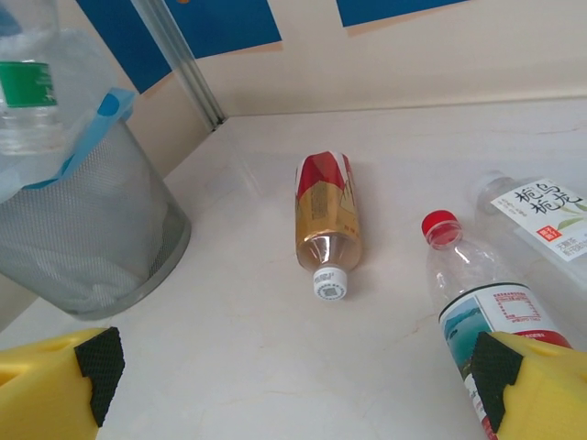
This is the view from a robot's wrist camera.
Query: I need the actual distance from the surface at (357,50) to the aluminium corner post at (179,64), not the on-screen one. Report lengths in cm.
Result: 41.3
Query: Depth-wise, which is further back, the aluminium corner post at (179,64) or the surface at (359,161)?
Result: aluminium corner post at (179,64)
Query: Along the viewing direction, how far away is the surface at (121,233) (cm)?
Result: 42.8
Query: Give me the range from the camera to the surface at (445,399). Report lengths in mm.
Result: 257
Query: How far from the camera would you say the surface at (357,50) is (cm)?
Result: 57.0
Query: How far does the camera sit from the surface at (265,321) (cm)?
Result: 36.7
